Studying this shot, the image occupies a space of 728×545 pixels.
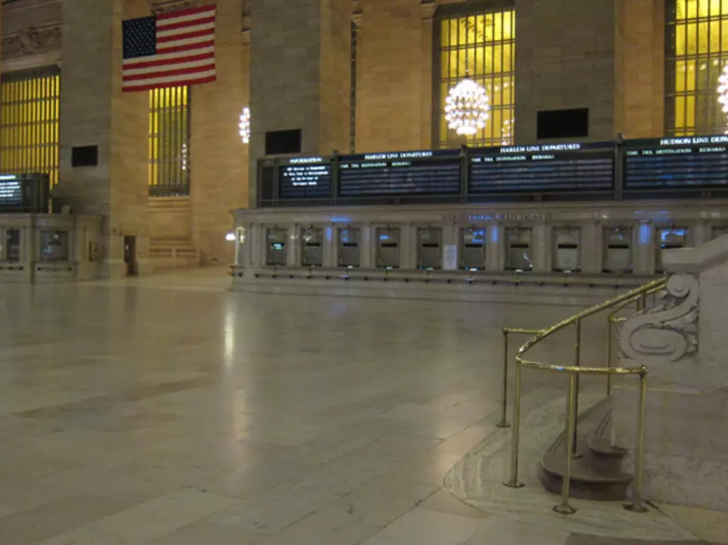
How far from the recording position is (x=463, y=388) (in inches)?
301

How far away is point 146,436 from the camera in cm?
563

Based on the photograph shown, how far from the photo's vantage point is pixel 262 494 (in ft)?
14.3

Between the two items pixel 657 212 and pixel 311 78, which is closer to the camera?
pixel 657 212

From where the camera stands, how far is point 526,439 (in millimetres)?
5819

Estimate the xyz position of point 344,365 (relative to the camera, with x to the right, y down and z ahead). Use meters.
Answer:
(-0.23, 1.09, 9.08)

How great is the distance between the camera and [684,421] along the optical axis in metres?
4.75

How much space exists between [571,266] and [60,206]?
2011 centimetres

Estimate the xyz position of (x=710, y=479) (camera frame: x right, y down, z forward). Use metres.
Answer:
(2.08, 1.24, 4.65)

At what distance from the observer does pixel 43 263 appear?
89.7 feet

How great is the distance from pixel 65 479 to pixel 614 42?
18.2 m

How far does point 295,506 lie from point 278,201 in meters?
18.5

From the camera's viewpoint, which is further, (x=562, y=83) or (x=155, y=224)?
(x=155, y=224)

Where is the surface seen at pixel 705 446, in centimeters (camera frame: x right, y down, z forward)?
(206, 106, 469)

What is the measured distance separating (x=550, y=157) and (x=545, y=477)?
48.0ft

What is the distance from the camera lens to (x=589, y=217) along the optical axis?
17807 millimetres

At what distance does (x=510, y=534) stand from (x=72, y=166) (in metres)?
28.3

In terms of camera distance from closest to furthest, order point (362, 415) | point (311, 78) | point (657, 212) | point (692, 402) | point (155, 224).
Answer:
point (692, 402) → point (362, 415) → point (657, 212) → point (311, 78) → point (155, 224)

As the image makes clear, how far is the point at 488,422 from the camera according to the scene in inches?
247

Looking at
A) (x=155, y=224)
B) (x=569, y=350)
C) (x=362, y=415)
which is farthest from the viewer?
(x=155, y=224)

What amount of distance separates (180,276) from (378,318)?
16763mm

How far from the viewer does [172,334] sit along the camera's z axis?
11.8 metres

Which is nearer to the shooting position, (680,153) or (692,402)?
(692,402)
